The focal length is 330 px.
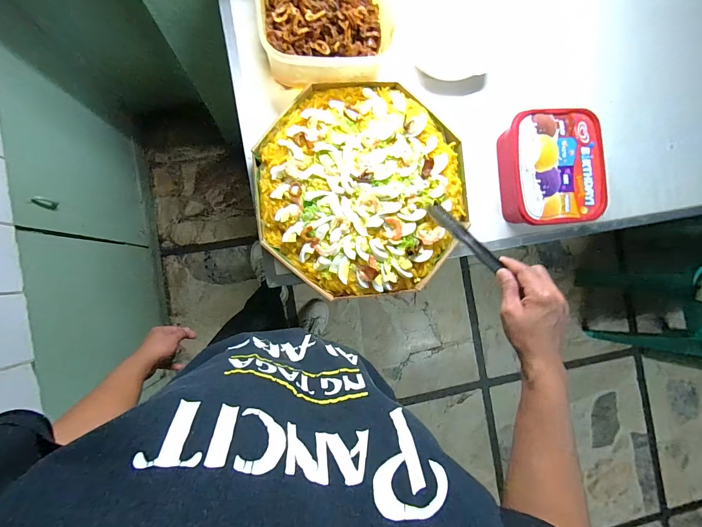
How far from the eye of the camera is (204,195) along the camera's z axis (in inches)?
49.10

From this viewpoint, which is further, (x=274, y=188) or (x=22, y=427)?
(x=274, y=188)

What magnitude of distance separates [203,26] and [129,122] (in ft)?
1.955

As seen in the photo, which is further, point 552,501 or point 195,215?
point 195,215

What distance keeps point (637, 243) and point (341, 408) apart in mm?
1657

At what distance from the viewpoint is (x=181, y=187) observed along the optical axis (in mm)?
1233

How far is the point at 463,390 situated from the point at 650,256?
3.101 feet

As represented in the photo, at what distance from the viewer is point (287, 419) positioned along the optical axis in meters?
0.231

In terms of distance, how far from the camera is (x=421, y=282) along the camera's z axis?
1.851ft

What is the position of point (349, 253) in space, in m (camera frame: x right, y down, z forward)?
(-0.002, -0.017, 0.540)

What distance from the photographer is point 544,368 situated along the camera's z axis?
14.34 inches

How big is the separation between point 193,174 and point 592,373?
1796 mm

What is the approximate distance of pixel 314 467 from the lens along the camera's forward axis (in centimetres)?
20.6

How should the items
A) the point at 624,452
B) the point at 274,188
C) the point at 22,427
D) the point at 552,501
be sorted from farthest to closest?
the point at 624,452
the point at 274,188
the point at 552,501
the point at 22,427

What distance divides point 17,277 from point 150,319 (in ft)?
2.138

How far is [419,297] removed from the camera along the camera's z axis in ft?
4.375

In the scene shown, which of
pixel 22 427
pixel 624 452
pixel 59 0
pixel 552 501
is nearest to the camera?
pixel 22 427

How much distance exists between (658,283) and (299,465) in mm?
1730

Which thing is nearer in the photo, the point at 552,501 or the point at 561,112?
the point at 552,501

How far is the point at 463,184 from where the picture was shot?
0.578 metres

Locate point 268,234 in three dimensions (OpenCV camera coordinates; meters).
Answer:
(-0.135, -0.048, 0.539)

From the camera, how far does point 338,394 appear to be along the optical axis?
278 millimetres

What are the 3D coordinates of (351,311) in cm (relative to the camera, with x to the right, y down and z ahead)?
(0.2, 18.6, 129.0)
